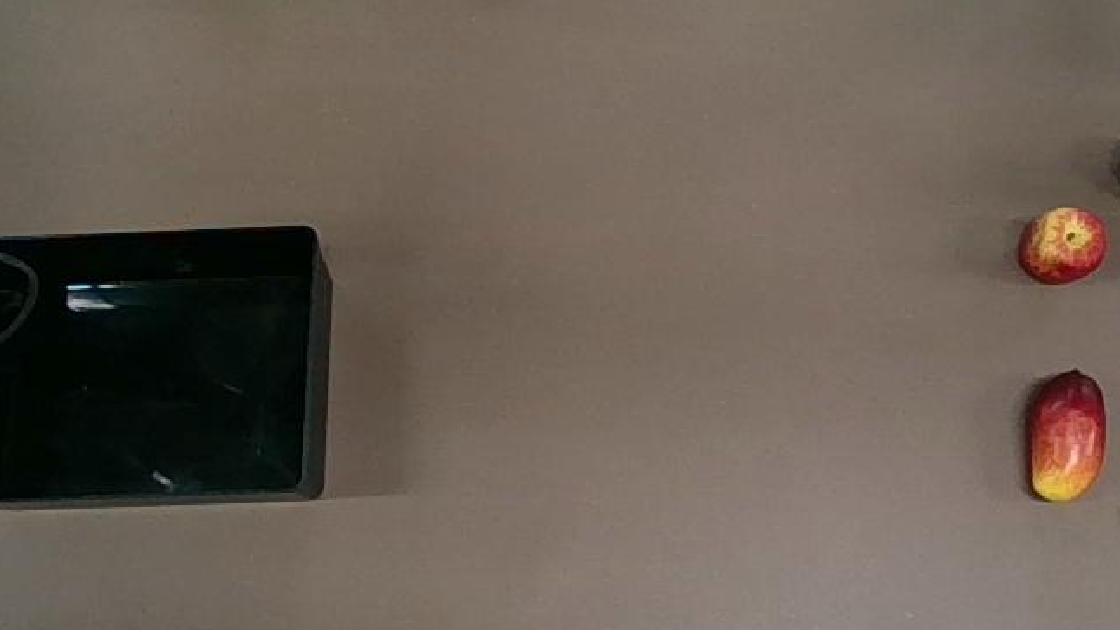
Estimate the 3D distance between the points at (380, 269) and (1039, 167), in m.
0.679
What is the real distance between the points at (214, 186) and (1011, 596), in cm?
86.4
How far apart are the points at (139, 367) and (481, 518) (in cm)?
36.1
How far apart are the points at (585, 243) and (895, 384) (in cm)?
33.2
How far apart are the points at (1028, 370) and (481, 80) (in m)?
0.623
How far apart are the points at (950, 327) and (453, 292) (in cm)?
48.9
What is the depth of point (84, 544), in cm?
103.6
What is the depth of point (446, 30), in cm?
121.3
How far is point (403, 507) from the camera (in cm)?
105.2
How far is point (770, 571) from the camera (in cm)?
103.0
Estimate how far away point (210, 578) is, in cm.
102.8
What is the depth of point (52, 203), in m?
1.146
